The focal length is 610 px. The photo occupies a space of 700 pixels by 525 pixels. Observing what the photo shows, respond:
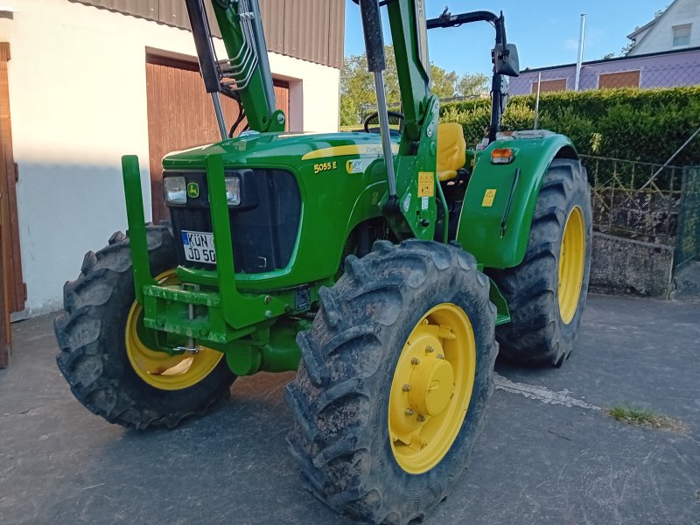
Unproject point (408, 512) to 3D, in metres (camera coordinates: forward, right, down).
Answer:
(2.38, 0.23, 0.98)

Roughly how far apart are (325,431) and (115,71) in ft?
16.4

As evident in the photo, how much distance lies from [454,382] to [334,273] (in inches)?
30.5

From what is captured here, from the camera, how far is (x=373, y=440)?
220cm

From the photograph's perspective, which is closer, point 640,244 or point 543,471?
point 543,471

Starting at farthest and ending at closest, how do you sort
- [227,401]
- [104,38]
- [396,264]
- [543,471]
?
[104,38], [227,401], [543,471], [396,264]

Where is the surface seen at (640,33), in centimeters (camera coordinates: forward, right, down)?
(3950, 1892, -1493)

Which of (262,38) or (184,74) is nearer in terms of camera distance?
(262,38)

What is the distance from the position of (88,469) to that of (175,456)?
0.41 meters

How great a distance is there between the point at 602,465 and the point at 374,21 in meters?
2.32

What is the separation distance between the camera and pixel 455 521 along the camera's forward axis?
2512mm

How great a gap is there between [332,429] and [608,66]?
20.5 meters

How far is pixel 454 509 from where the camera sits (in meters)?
2.59

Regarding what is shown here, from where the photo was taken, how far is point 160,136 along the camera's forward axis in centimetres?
655

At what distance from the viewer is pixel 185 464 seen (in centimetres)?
300

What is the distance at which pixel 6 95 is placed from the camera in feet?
16.8

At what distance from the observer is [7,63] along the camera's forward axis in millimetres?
5090

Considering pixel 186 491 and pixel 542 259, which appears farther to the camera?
pixel 542 259

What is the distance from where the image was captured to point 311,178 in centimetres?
278

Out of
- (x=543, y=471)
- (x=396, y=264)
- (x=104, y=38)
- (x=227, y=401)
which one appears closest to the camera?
(x=396, y=264)

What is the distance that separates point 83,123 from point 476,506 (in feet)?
16.3

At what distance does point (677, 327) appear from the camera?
5285mm

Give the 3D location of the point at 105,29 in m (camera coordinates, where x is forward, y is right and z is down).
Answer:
(5.80, -2.34, -2.23)
